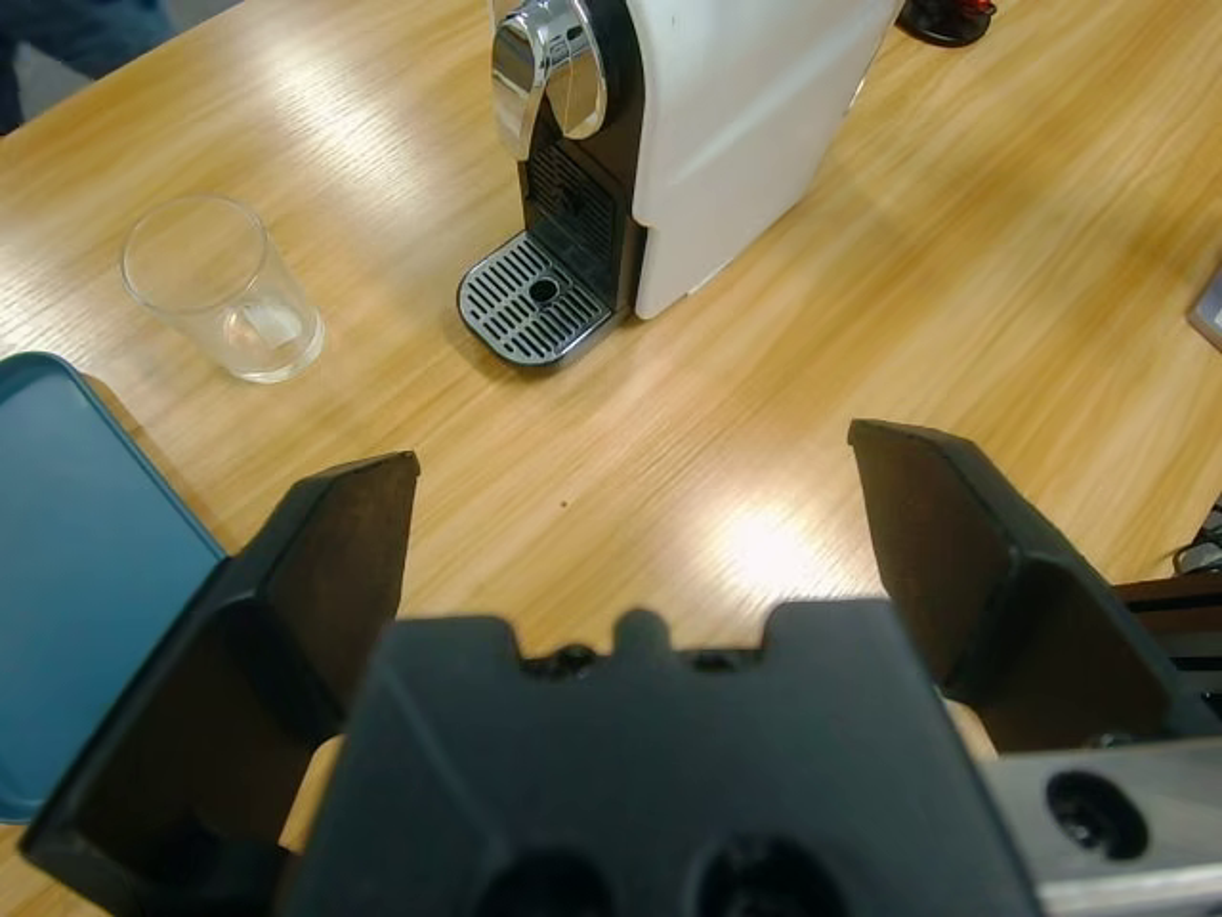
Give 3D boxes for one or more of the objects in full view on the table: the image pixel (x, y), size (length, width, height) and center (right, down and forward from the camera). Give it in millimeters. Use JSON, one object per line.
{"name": "clear drinking glass", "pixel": [207, 266], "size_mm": [77, 73, 82], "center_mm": [-216, -89, 336]}

